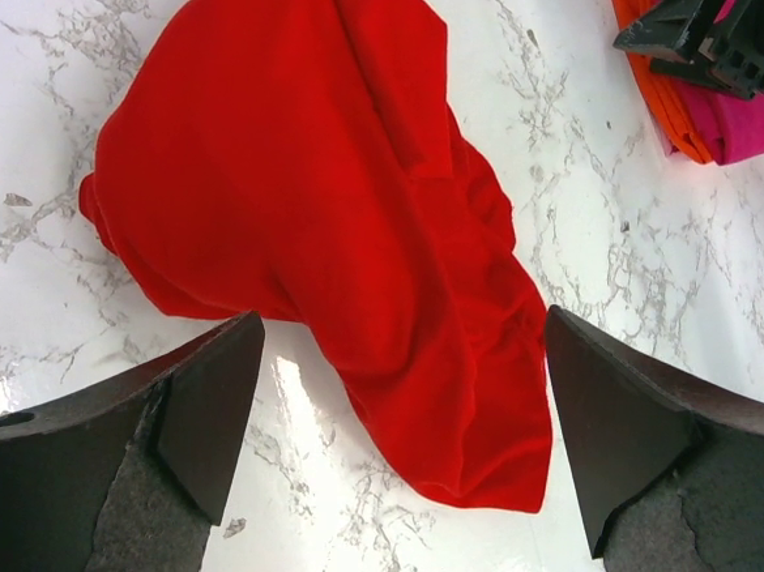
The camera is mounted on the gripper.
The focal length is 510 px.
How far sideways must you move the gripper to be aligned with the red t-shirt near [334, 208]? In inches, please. 1.1 in to the left, more or less.
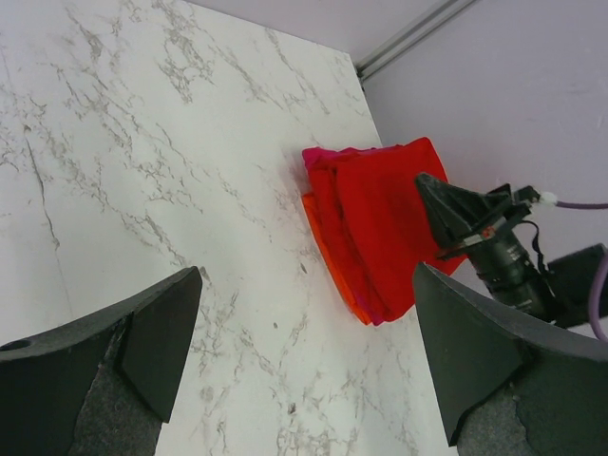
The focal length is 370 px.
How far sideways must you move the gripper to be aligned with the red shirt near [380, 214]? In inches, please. 3.5 in to the right, more or less.
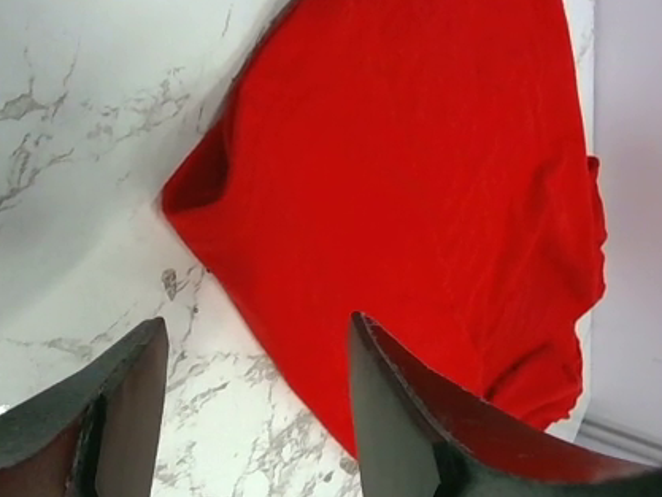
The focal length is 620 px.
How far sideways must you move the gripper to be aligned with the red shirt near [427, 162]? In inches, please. 3.3 in to the right, more or less.
